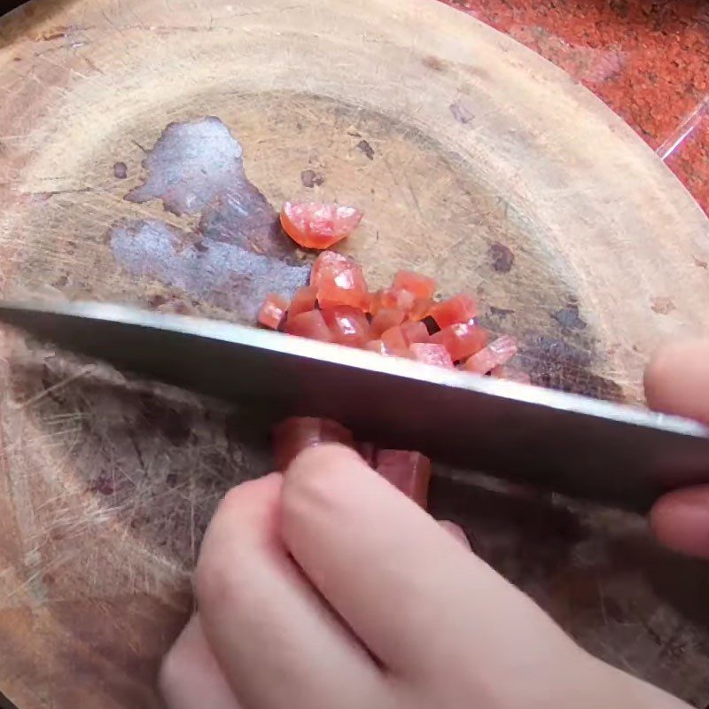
Assess if pixel (449, 588) is at a larger distance from the camera than the tomato piece at (318, 223).
[A] Yes
[B] No
B

how far away is pixel (261, 121) from the camera in this shot
[A] 61.5 cm
[B] 38.4 cm
B

Is pixel (415, 389) more in the foreground than pixel (418, 178)?
[A] Yes
[B] No
A

